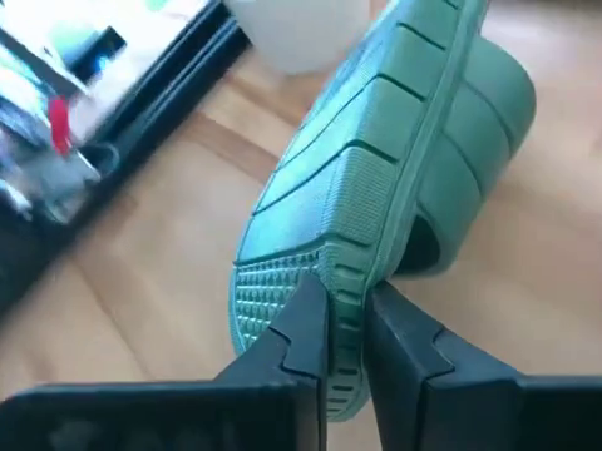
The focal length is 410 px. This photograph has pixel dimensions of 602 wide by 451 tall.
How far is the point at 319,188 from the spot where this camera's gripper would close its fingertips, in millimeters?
36

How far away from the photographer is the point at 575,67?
0.727ft

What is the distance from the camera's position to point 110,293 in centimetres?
31.8

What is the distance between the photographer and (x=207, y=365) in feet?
0.815

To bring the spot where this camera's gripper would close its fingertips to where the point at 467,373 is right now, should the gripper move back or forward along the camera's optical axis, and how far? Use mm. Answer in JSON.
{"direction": "back", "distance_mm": 51}

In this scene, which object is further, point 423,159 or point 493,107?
point 493,107

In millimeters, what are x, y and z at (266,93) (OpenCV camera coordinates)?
(-28, -110, 340)

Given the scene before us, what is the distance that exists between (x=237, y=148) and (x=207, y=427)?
30.5cm

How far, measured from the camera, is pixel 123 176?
0.365 metres

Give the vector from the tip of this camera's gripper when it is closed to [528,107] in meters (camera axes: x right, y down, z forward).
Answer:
(0.070, -0.063, 0.039)

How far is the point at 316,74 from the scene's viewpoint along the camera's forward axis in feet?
1.051

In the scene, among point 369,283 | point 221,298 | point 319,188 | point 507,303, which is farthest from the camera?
point 221,298

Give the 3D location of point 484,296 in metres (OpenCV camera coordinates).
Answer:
(0.088, 0.034, 0.192)

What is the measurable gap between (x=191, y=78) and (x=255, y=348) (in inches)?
13.95

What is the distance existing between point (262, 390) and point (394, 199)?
8.1 centimetres

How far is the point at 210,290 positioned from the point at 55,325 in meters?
0.153

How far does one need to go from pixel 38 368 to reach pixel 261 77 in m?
0.295

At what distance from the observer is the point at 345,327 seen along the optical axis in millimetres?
97

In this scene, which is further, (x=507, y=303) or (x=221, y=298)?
(x=221, y=298)

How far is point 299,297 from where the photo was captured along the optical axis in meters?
0.089

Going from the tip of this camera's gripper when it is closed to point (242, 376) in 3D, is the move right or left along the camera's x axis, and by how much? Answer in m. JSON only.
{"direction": "left", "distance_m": 0.023}

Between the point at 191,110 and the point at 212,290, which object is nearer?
the point at 212,290

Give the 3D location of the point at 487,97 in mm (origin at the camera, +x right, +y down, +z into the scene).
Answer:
(65, -45, 138)

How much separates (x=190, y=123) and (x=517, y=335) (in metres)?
0.311

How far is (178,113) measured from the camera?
1.228ft

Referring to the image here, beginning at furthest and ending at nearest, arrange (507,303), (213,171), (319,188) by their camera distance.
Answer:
(213,171)
(507,303)
(319,188)

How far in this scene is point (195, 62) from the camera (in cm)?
38.3
